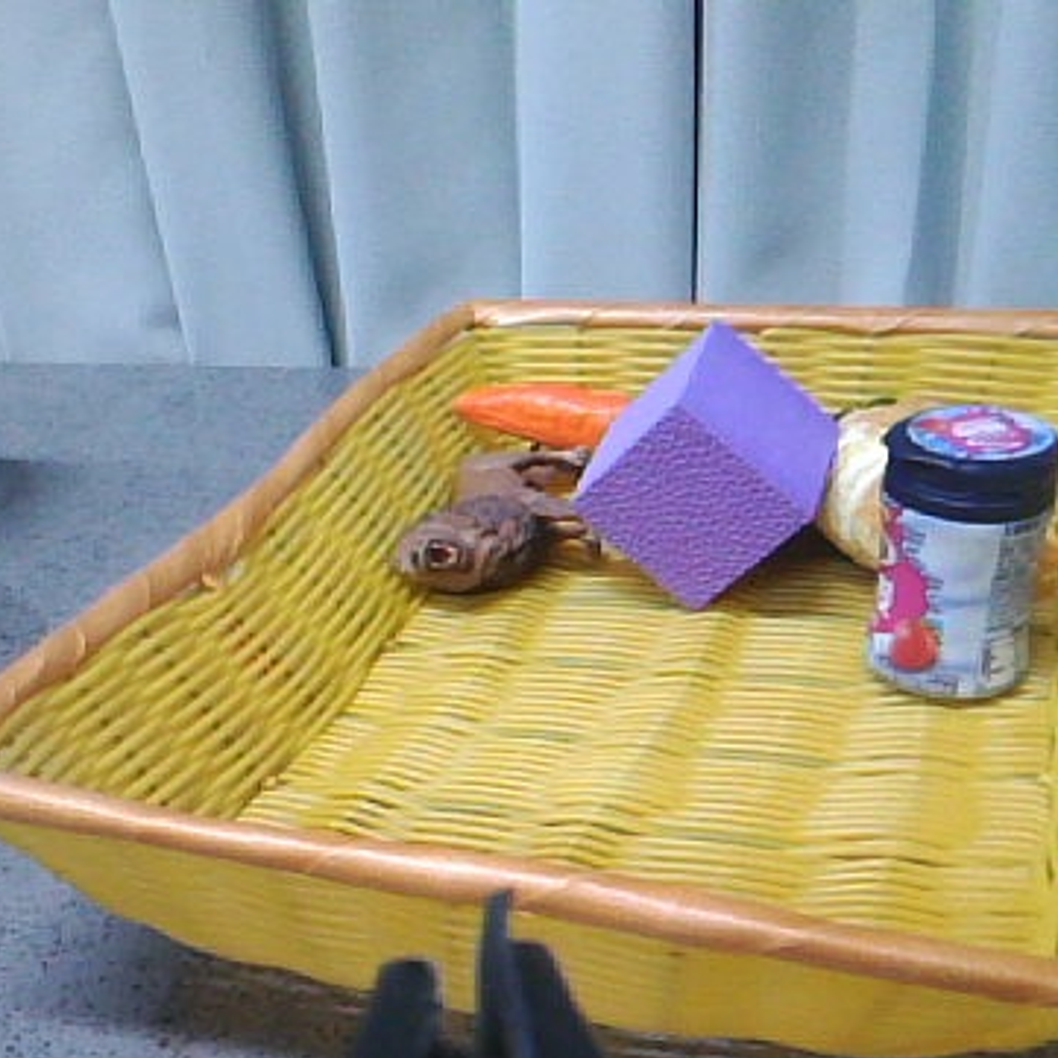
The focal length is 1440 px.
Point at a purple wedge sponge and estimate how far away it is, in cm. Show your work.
Pixel: (707, 470)
Edges: (627, 554), (795, 387)
Apparent size = sqrt((795 - 627)**2 + (554 - 387)**2) = 237 px
Actual size ~ 7.9 cm
Distance = focal length * actual size / apparent size = 1440 * 7.9 / 237 = 48.0 cm
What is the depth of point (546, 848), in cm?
39.2
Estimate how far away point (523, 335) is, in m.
0.60
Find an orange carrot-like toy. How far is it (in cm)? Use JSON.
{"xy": [552, 411], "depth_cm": 56.2}
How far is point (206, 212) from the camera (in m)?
0.75
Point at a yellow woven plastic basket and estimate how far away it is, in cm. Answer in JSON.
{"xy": [285, 754], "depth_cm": 43.8}
